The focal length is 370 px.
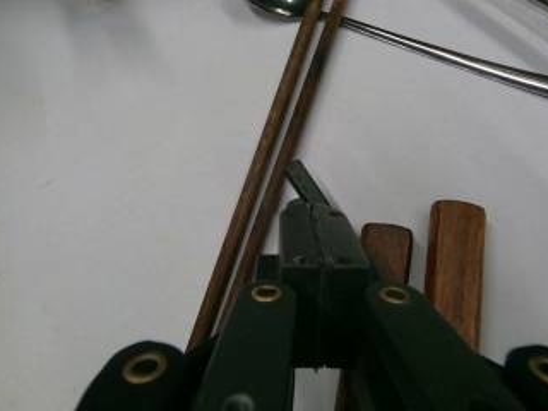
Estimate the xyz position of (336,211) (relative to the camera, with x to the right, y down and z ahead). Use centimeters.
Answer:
(1.6, 0.2, 9.9)

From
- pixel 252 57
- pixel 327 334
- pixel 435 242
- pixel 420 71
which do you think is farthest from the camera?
pixel 252 57

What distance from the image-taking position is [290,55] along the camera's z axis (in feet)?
0.561

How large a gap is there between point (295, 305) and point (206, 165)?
100 mm

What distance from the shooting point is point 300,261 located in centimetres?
7.5

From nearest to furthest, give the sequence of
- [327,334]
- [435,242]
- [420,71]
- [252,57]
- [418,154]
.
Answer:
[327,334] → [435,242] → [418,154] → [420,71] → [252,57]

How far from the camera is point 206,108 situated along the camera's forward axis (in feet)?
0.558

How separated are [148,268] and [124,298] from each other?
1.3 centimetres

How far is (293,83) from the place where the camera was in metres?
0.163

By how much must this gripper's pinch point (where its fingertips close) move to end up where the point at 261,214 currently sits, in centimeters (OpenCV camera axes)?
(-1.3, -0.3, 1.9)

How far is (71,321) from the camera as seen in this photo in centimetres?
12.8

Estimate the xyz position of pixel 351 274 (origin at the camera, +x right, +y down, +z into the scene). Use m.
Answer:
(0.015, 0.013, 0.072)

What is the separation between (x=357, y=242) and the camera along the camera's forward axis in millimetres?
81

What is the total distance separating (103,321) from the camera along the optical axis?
126 mm

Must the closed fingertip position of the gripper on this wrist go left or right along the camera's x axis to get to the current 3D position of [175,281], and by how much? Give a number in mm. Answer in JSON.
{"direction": "left", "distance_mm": 43}

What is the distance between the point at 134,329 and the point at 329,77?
0.425ft

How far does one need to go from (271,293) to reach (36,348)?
0.103 meters

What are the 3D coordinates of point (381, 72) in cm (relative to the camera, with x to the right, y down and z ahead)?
(4.7, -5.9, 16.4)

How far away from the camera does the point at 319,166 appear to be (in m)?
0.144

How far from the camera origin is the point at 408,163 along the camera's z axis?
0.456 ft

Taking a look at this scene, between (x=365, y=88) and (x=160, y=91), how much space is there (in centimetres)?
9.7

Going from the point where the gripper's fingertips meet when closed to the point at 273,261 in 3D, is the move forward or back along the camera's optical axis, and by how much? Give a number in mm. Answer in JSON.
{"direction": "back", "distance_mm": 26}

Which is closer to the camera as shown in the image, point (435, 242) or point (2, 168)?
point (435, 242)

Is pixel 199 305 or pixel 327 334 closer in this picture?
pixel 327 334

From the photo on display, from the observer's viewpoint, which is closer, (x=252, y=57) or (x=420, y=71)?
(x=420, y=71)

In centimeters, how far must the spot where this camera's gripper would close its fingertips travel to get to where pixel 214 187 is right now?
4.9

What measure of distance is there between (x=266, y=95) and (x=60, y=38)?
0.142m
